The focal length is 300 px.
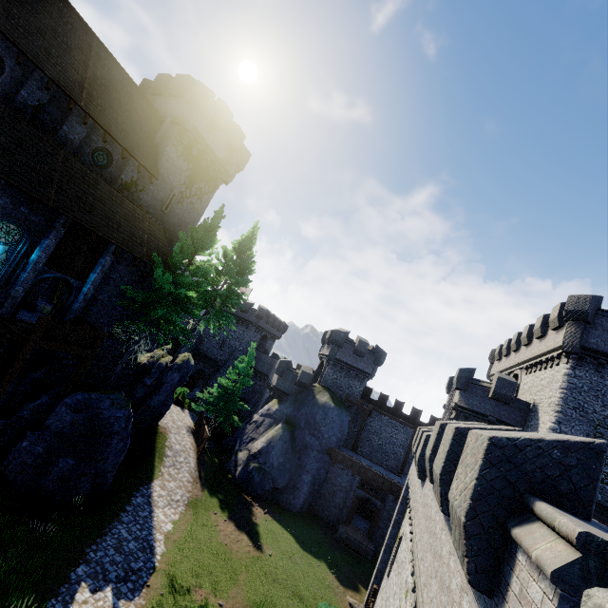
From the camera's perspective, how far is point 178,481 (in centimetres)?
2253

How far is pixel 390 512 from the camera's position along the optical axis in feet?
86.6

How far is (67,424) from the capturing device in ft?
50.9

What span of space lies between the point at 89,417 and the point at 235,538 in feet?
40.2

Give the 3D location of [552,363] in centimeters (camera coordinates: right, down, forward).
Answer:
(1780, 425, 2178)

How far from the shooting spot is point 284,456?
1113 inches

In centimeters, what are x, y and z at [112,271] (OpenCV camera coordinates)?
(-1209, -207, 1920)

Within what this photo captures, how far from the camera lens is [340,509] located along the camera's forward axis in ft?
90.4

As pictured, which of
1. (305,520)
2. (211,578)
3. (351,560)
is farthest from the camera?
(305,520)

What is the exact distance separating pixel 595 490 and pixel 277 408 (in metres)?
30.7

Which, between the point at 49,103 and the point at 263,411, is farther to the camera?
the point at 263,411

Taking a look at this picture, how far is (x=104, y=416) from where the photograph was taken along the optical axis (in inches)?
639

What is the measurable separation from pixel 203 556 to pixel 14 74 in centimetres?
2703

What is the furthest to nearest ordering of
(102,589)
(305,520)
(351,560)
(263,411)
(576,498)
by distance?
(263,411) → (305,520) → (351,560) → (102,589) → (576,498)

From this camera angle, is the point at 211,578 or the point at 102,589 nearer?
the point at 102,589

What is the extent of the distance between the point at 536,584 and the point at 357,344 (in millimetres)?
32580

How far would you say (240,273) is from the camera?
26.4 meters

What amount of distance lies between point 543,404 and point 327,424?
1796 cm

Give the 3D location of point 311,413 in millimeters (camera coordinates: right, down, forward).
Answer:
(738, 11358, 31469)

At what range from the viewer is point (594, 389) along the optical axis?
18797 millimetres

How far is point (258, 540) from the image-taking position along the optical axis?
20688 mm

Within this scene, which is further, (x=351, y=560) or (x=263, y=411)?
(x=263, y=411)

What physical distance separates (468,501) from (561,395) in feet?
69.2
